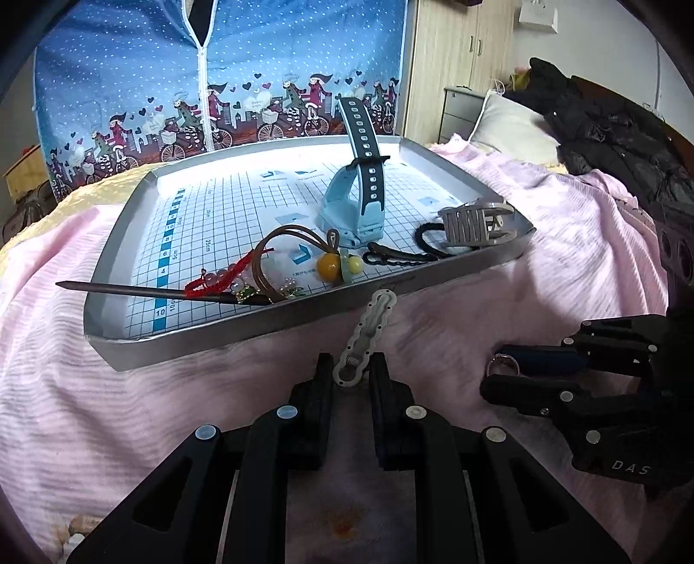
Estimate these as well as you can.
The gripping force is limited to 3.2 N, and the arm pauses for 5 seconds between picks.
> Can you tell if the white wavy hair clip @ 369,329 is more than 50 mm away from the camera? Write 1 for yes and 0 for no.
1
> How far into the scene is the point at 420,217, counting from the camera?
roughly 237 mm
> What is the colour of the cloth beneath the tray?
Pale pink
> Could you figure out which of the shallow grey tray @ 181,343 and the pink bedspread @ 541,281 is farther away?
the pink bedspread
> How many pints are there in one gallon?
Eight pints
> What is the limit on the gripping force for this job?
3.2 N
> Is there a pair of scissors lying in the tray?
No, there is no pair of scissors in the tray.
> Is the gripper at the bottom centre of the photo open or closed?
The gripper is nearly closed, with its fingers around a small pale wavy object.
